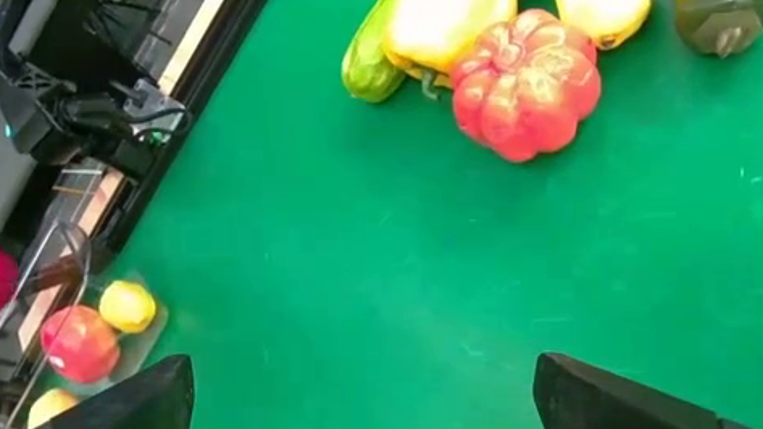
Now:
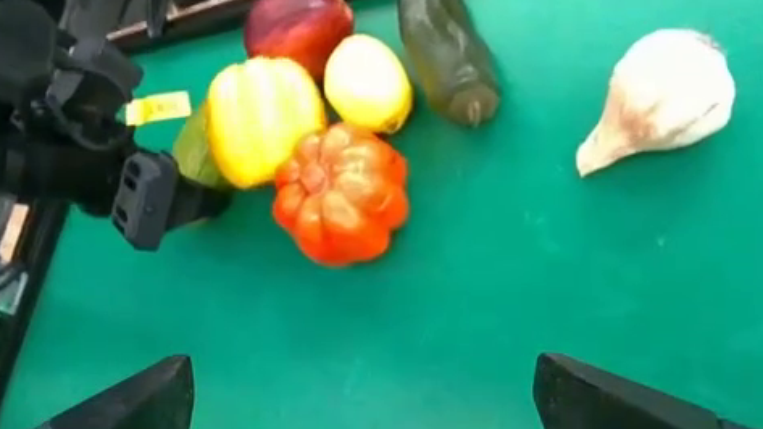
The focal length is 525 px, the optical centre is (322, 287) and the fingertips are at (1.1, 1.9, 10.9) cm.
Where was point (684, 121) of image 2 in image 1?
out of view
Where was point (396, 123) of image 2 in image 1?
[614, 40]
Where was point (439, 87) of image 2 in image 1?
[693, 4]
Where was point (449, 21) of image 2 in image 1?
out of view
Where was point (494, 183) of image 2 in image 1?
[714, 126]
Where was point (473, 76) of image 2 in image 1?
out of view
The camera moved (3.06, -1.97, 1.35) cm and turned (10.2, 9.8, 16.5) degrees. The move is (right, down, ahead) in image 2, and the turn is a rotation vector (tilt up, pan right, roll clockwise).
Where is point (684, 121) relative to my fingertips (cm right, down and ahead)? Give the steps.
Match in image 1: out of view, so can't triangulate
Depth by eye: about 21.0 cm
Right of the camera: about 14.7 cm
Down from the camera: about -6.7 cm
From the fingertips = (right, down, depth) - fingertips = (14.7, -6.7, 21.0) - (1.1, 1.9, 10.9) = (13.6, -8.6, 10.1) cm
Between the fingers? no
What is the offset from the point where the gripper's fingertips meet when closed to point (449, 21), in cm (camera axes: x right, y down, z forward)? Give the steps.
Match in image 1: out of view, so can't triangulate
Depth by eye: about 30.4 cm
Right of the camera = (x - centre x) * depth / focal length = (449 - 322) * 30.4 / 525 = 7.4 cm
Down from the camera = (y - centre y) * depth / focal length = (21 - 287) * 30.4 / 525 = -15.4 cm
From the fingertips = (right, down, depth) - fingertips = (7.4, -15.4, 30.4) - (1.1, 1.9, 10.9) = (6.3, -17.3, 19.5) cm
Between the fingers? no
